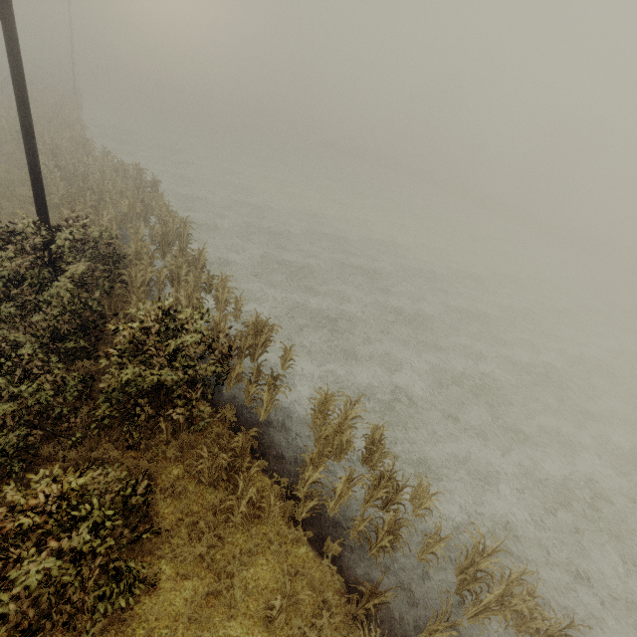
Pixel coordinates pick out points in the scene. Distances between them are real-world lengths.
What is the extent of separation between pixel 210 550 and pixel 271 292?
11145mm

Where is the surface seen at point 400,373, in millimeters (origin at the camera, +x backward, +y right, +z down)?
(-13391, 3452, 2322)

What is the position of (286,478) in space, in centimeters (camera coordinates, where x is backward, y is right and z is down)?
(-824, -84, 413)

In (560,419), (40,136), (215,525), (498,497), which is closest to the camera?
(215,525)

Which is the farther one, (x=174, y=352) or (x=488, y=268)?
(x=488, y=268)

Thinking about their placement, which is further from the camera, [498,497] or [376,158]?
[376,158]

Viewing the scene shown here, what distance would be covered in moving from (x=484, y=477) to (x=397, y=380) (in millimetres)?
4306

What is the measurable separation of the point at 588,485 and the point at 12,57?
20134 millimetres

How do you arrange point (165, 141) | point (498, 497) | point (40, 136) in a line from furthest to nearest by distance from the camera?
point (165, 141) > point (40, 136) > point (498, 497)

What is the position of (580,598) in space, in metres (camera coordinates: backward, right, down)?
(-8.03, 6.61, 7.06)

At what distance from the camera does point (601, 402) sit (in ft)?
51.4

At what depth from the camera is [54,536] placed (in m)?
4.77

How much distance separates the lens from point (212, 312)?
530 inches

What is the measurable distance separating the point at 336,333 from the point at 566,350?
15039mm

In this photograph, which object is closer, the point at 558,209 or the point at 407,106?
the point at 558,209

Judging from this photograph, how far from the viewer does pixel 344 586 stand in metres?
6.83

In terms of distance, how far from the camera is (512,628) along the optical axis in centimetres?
708

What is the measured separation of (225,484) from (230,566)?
5.67 feet

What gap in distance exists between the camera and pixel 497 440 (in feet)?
38.5
